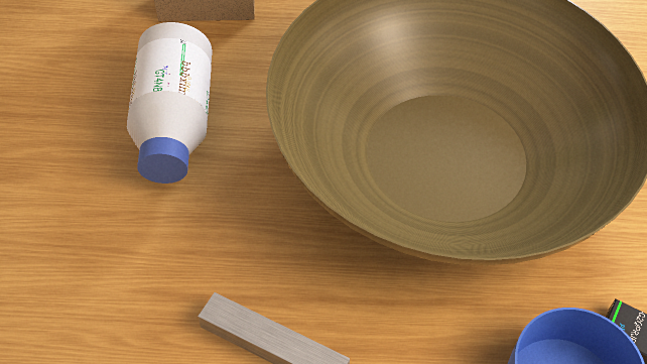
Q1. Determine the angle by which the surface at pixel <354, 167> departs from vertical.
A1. About 59 deg.

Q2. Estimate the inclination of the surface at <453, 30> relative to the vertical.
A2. About 50 deg.

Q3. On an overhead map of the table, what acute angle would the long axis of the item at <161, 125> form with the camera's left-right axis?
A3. About 88 deg.

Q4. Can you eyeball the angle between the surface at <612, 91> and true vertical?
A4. About 39 deg.

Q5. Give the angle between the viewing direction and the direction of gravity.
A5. About 36 deg.

